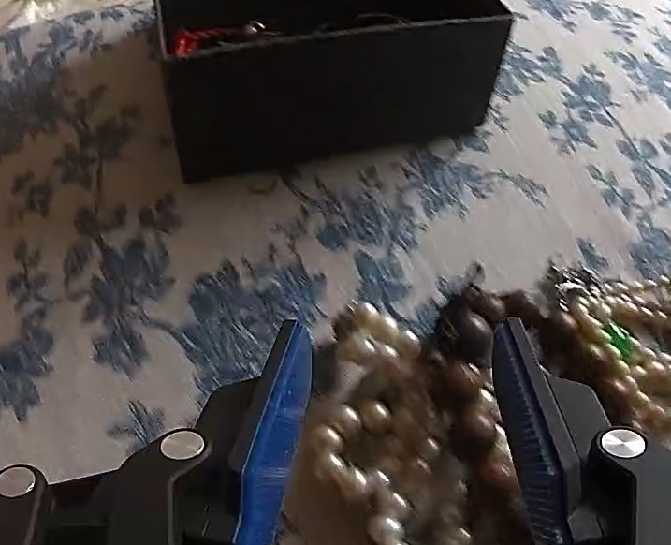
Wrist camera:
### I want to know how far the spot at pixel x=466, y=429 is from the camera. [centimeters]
13.8 cm

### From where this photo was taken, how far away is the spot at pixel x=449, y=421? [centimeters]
14.2 cm

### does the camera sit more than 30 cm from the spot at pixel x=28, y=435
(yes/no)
no

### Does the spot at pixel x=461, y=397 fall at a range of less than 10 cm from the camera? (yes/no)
no

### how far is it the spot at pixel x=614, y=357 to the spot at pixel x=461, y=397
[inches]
2.2 in

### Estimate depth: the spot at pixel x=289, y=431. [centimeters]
9.8 cm

